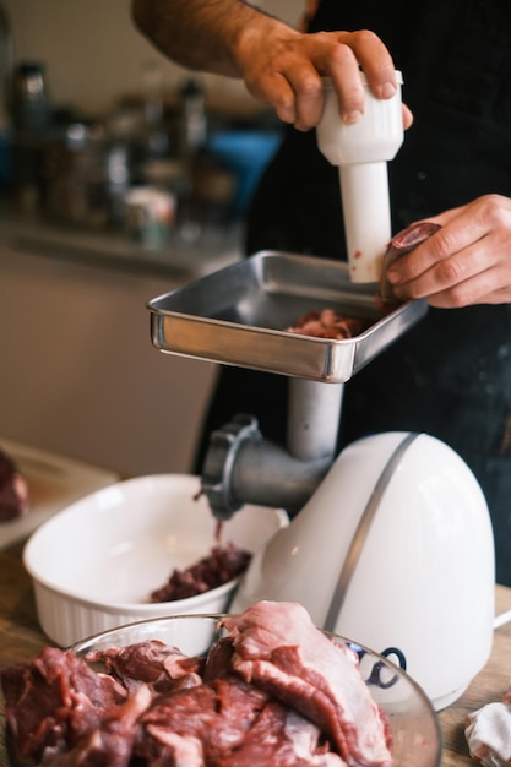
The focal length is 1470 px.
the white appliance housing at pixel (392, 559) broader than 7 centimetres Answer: yes
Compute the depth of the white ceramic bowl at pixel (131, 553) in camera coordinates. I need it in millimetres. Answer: 1344
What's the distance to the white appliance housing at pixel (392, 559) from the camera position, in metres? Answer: 1.08
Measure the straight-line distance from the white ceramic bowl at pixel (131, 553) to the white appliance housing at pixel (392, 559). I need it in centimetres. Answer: 34
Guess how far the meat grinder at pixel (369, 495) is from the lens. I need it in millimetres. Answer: 1089
